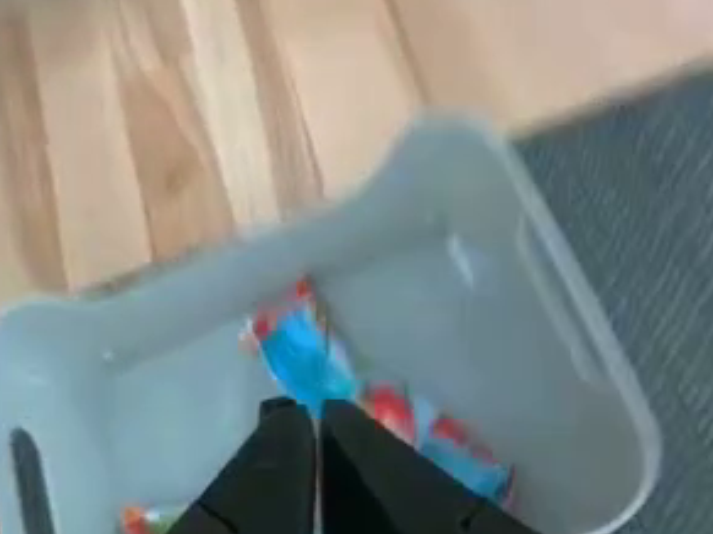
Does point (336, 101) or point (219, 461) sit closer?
point (219, 461)

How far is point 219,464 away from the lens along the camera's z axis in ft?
1.033

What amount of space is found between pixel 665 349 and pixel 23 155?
314 millimetres

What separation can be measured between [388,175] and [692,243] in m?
0.120

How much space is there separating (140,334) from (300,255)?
74 millimetres

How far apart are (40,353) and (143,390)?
5.7cm

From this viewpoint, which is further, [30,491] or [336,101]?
[336,101]

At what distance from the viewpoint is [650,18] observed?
357mm

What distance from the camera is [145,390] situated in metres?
0.333

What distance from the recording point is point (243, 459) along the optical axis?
0.084 m

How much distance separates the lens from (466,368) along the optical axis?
311 millimetres

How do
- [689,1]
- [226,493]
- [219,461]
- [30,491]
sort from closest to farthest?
[226,493]
[30,491]
[219,461]
[689,1]

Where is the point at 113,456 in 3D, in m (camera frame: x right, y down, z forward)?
(-0.101, 0.079, 0.321)

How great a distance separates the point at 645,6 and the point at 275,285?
196 millimetres

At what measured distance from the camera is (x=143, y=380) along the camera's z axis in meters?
0.335

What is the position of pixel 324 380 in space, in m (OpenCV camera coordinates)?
(-0.013, 0.043, 0.299)

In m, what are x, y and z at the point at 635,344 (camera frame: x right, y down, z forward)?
(0.101, 0.029, 0.307)

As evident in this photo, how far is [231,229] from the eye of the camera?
1.182ft

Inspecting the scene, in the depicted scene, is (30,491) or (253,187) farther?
(253,187)

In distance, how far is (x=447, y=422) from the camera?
294mm

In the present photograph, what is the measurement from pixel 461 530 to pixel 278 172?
307 mm

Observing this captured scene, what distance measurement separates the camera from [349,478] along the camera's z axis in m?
0.086

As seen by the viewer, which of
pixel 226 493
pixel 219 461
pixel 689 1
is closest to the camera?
pixel 226 493
